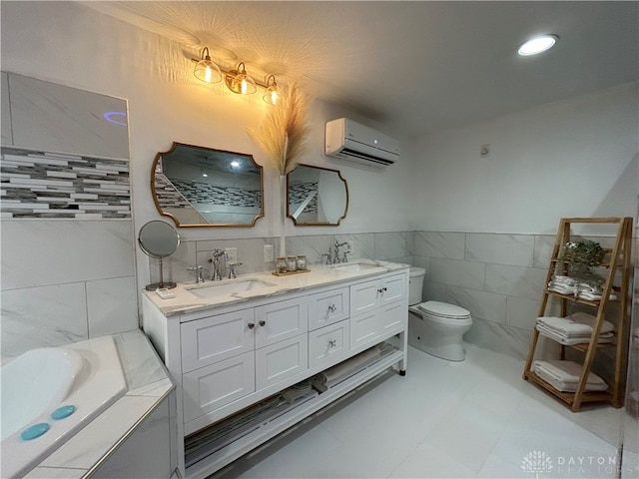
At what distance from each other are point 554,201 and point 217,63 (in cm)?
281

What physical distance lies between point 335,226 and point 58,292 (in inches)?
72.2

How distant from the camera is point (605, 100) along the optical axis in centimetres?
197

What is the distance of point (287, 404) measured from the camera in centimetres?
156

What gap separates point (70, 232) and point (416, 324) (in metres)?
2.73

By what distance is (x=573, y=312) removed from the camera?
7.06ft

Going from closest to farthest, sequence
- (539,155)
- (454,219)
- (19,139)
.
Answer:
(19,139)
(539,155)
(454,219)

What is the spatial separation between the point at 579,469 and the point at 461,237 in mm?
1880

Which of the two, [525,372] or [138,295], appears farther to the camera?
[525,372]

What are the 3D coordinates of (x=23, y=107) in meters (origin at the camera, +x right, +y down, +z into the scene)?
(-1.28, -0.57, 1.12)

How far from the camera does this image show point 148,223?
1.38 metres

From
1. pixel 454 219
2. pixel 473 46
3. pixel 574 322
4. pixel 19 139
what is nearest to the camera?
pixel 19 139

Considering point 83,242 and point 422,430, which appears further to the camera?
point 422,430

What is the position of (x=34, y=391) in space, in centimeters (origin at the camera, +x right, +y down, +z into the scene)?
(-114, 61, 104)

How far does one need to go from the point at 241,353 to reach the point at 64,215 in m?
1.06

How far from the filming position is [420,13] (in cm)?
124

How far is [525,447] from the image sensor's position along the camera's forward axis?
4.87 ft

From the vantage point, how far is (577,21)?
128 cm

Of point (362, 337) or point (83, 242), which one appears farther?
point (362, 337)

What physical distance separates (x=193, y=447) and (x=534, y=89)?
10.4 ft

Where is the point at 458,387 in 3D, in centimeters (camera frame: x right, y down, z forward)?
(108, 115, 201)

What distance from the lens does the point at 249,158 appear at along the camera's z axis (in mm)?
1785

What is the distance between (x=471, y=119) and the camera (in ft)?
8.34
